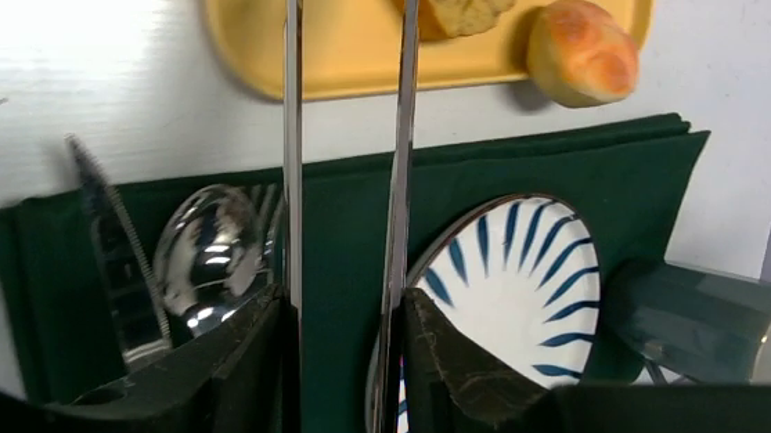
Query: what sideways direction should the bread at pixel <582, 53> move in to be centred in the image horizontally?
Result: Left.
Query: With respect to the yellow tray at pixel <353, 24>, is the striped plate at pixel <510, 274> on the right or the left as seen in the photo?
Result: Right.
Query: is the yellow tray at pixel <353, 24> left or right of the green placemat at pixel <620, 173> in this picture?
Result: Left.
Query: Is the bread less wide than 4 centimetres?
Result: No.
Query: in the photo, does the striped plate at pixel <510, 274> have to go down or up to get to the bread?
Result: Up.
